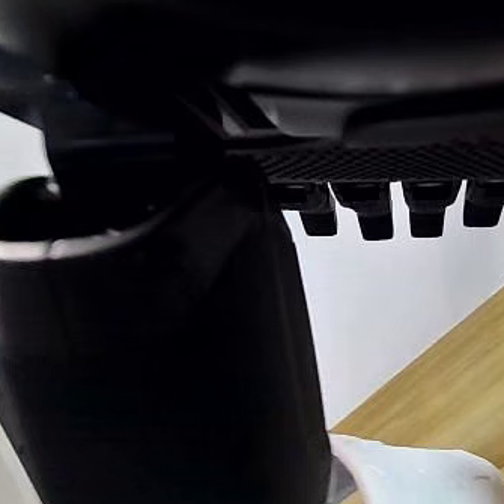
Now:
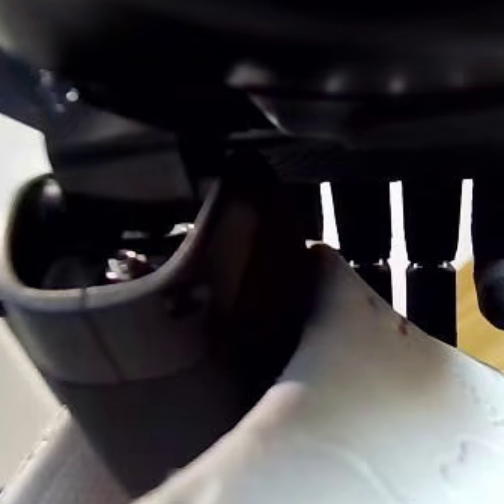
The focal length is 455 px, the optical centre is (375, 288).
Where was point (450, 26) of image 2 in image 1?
on the gripper
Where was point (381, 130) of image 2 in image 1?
on the gripper
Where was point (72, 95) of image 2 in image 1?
on the gripper
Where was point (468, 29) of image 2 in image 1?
on the gripper
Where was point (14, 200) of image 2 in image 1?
on the gripper
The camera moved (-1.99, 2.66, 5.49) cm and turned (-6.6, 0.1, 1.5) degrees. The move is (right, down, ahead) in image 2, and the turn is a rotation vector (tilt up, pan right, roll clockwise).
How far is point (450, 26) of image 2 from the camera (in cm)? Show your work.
Same point in image 1: it moves with the camera, so can't triangulate
Estimated depth ≈ 4.6 cm
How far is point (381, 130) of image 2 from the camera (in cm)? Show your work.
Same point in image 1: it moves with the camera, so can't triangulate
Estimated depth ≈ 6.1 cm
